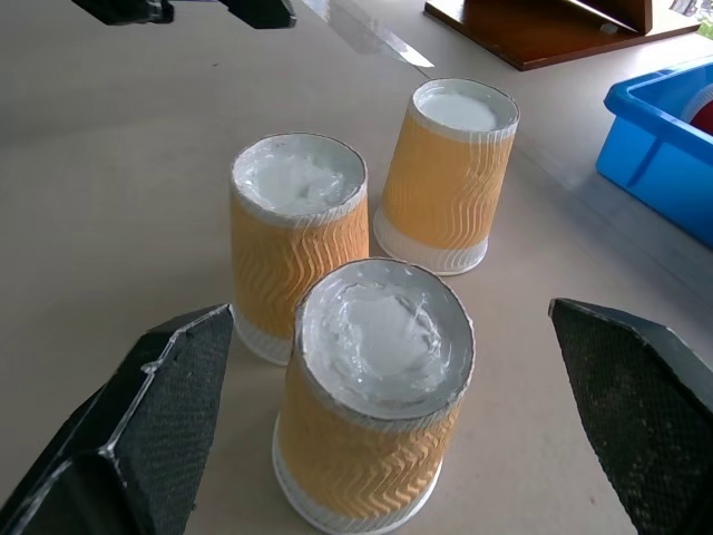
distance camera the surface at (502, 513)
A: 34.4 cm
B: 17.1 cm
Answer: B
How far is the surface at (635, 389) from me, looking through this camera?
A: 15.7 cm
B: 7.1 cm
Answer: B
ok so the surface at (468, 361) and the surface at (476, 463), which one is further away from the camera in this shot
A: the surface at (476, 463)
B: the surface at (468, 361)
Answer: A
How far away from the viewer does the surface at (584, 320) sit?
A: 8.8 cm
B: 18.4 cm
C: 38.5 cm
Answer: A
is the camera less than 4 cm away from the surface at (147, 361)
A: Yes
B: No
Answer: B
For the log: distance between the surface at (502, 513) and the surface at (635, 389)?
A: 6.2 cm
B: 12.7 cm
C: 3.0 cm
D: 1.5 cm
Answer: B
